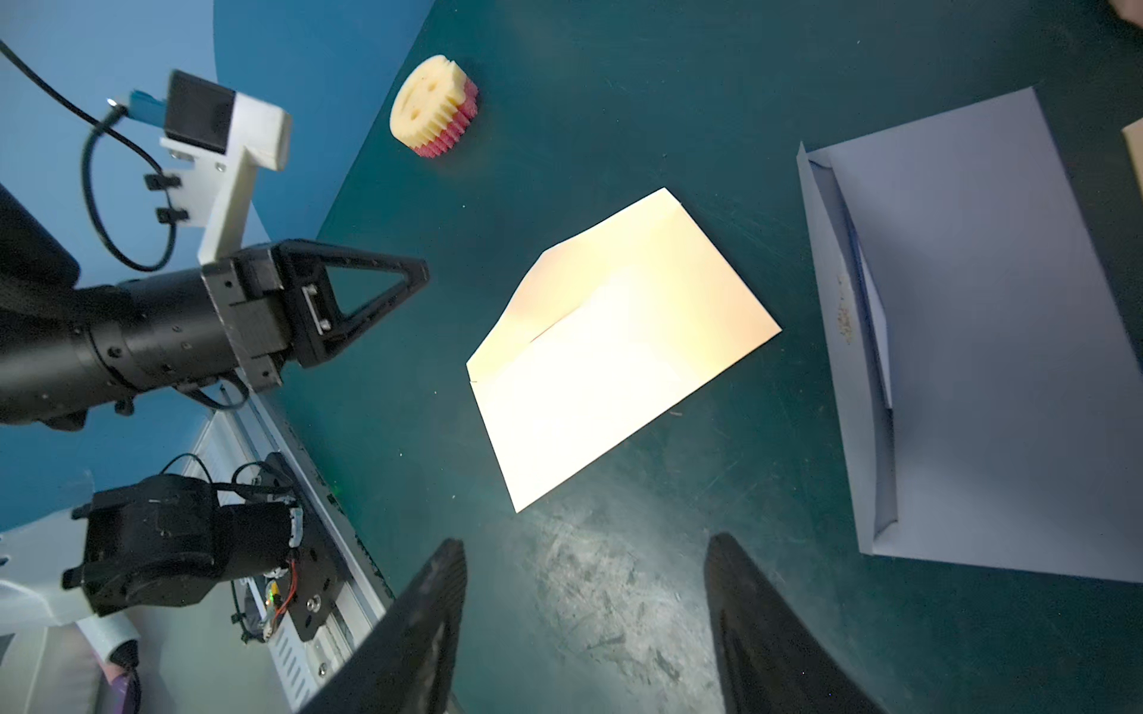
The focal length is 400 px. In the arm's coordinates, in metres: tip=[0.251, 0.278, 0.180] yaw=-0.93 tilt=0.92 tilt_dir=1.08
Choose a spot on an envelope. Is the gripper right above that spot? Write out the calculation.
Envelope: at (619, 345)
Where the gripper would land: (715, 522)
Offset right in the image ~ -0.055 m
Offset up in the image ~ 0.110 m
Image right, in the arm's axes = (cos(yaw), sin(yaw)) = (cos(-0.93), sin(-0.93)) = (0.598, -0.802)
Image up, in the arm's axes = (-sin(yaw), cos(yaw)) = (0.802, 0.598)
Move = offset right * image right + offset up * image up = -0.055 * (0.598, -0.802) + 0.110 * (0.802, 0.598) = (0.055, 0.110) m
Goal = tip + move = (0.251, 0.278) + (0.055, 0.110) = (0.306, 0.388) m
Length of the move = sqrt(0.055**2 + 0.110**2) = 0.123 m
Lined up (within 0.02 m)? 0.123 >= 0.02, so no
